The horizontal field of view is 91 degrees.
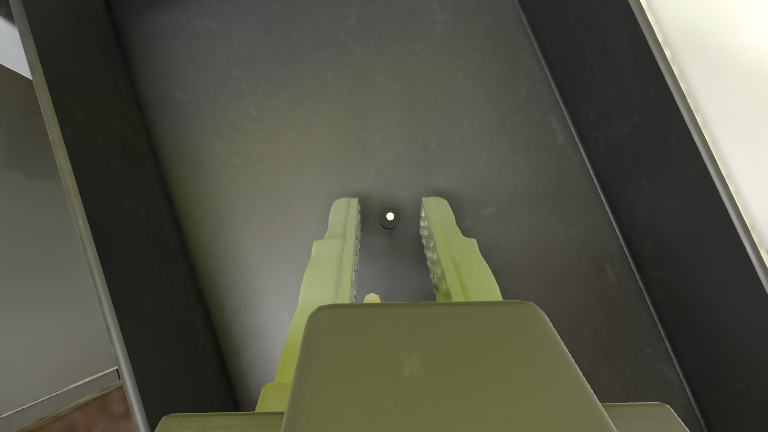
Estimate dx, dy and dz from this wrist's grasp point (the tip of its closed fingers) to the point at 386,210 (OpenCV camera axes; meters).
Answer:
(-0.002, -0.002, 0.010)

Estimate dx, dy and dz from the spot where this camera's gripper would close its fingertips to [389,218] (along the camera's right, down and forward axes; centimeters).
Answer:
(0.0, 0.2, 0.3)

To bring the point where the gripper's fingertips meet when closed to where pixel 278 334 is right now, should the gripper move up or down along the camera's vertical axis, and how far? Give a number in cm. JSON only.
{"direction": "down", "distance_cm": 5.6}

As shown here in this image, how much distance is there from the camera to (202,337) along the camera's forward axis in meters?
0.167

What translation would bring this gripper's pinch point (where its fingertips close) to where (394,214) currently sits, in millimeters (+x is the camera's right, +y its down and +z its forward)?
(2, 0, 9)

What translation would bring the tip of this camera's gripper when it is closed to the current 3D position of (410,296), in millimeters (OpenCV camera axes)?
(10, 39, 13)

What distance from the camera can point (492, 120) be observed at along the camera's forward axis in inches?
7.58

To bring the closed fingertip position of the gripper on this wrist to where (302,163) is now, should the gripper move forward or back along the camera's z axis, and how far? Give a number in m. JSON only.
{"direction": "forward", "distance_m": 0.019}

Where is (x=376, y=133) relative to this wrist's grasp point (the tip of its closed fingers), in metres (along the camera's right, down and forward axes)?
(-0.006, -0.041, 0.022)

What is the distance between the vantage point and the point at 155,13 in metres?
0.195

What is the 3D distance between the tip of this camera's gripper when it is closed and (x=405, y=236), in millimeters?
21

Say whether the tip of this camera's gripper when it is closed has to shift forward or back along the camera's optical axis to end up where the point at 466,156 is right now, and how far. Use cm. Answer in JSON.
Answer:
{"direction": "forward", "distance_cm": 2.1}

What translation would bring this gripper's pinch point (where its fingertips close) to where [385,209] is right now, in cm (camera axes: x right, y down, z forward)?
(-0.2, -0.2, 1.0)

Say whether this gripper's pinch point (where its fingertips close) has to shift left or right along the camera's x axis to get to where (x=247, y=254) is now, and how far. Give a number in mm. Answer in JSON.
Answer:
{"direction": "left", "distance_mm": 68}

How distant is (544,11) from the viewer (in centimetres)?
18.2

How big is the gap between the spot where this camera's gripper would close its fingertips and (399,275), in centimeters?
3.3

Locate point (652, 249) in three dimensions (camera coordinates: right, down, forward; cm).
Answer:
(12.0, 1.5, 17.0)
